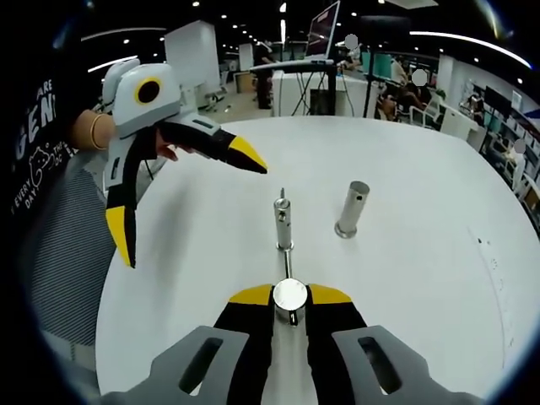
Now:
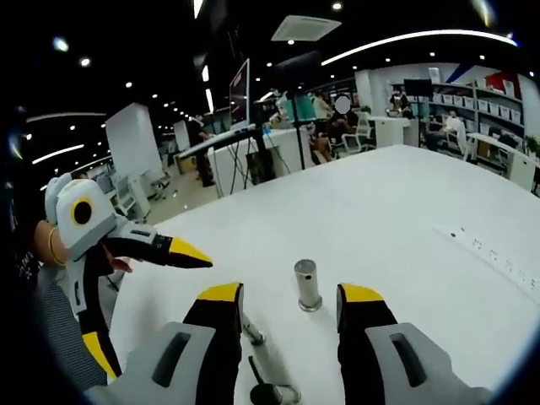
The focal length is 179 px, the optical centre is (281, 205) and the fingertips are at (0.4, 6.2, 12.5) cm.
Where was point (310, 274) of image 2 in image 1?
[362, 196]
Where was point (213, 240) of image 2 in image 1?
[266, 151]
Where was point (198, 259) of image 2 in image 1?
[255, 162]
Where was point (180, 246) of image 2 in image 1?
[241, 145]
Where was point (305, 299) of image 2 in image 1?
[343, 223]
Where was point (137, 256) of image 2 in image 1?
[191, 145]
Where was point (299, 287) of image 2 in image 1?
[345, 207]
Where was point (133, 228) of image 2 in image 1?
[196, 118]
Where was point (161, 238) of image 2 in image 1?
[224, 133]
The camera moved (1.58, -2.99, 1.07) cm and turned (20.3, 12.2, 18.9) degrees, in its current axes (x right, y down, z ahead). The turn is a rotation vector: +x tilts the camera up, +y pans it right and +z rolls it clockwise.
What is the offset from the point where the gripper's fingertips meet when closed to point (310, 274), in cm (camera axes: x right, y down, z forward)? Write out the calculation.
Same point in image 1: (362, 196)
Lens distortion: too large to triangulate
Depth by eye ~ 14.2 cm
Right of the camera ~ 2.4 cm
Down from the camera ~ 5.8 cm
From the fingertips = (right, down, depth) - fingertips = (2.4, 5.8, 14.2) - (0.4, 6.2, 12.5) = (2.0, -0.4, 1.7) cm
Is that point where the fingertips would close? no
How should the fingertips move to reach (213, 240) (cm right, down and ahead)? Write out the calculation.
Same point in image 1: (266, 151)
Lens distortion: too large to triangulate
Depth by eye ~ 32.1 cm
Right of the camera ~ -13.2 cm
Down from the camera ~ 6.7 cm
From the fingertips = (right, down, depth) - fingertips = (-13.2, 6.7, 32.1) - (0.4, 6.2, 12.5) = (-13.6, 0.5, 19.6) cm
Is that point where the fingertips would close? no
